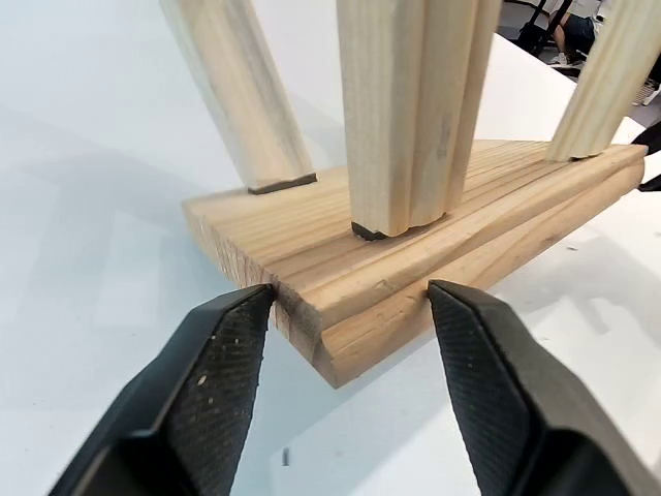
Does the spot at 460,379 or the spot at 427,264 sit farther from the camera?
The spot at 427,264.
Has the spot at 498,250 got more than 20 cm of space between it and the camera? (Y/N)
N.
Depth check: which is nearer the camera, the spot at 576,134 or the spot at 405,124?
The spot at 405,124.
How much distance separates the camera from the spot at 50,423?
Roughly 11.5 cm.
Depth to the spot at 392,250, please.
Roughly 10.4 cm.
